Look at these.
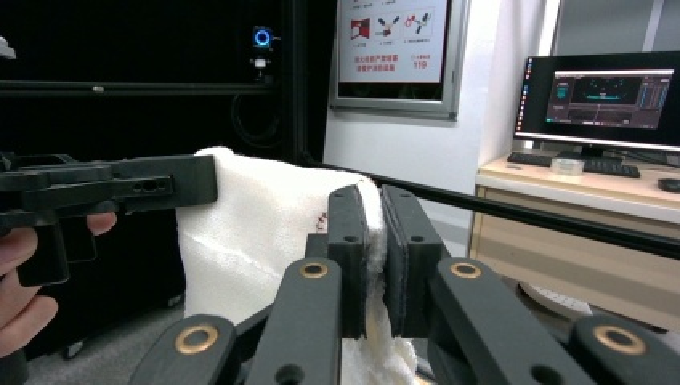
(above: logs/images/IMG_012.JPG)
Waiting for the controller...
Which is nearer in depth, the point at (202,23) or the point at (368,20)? It looks like the point at (202,23) is nearer.
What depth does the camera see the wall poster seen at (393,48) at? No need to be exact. The wall poster seen at (393,48) sits about 1.4 m away.
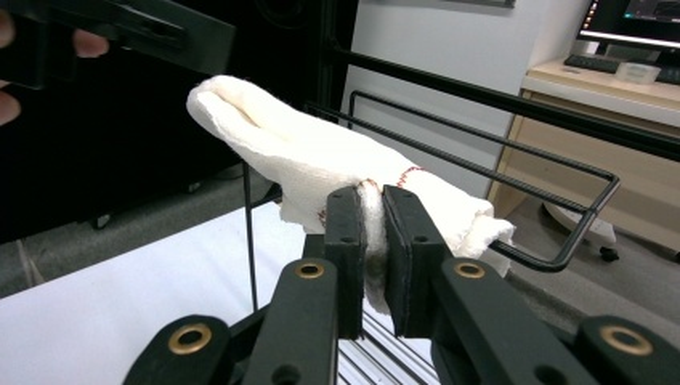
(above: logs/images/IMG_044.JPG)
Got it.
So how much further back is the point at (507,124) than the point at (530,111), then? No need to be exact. Depth difference is 0.4 m.
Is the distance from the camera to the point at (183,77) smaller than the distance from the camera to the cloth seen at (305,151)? no
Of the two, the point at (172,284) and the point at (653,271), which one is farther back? The point at (653,271), it's more distant.
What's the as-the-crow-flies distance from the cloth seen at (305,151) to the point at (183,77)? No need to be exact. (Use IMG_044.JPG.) About 1.4 m.
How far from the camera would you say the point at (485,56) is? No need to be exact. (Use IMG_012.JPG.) Somewhere near 1.2 m.
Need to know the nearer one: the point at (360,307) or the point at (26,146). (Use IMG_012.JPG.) The point at (360,307) sits closer.
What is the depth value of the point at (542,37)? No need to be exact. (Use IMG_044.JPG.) Somewhere near 1.1 m.
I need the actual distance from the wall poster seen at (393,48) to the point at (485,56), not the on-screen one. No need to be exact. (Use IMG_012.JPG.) 0.4 m
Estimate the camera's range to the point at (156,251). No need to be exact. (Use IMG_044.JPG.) Looks like 0.5 m.
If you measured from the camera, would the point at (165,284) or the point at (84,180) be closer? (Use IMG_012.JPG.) The point at (84,180) is in front.
